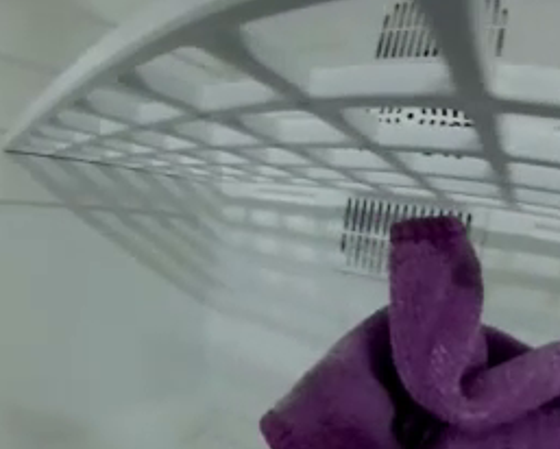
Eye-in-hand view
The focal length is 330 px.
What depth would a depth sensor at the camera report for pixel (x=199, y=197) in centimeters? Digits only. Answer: 28.6
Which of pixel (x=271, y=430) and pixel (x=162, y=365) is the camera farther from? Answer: pixel (x=162, y=365)
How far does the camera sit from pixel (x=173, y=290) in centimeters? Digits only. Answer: 27.6
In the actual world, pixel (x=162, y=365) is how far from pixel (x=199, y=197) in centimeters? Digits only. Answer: 13.7
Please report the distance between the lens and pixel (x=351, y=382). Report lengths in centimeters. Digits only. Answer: 8.4
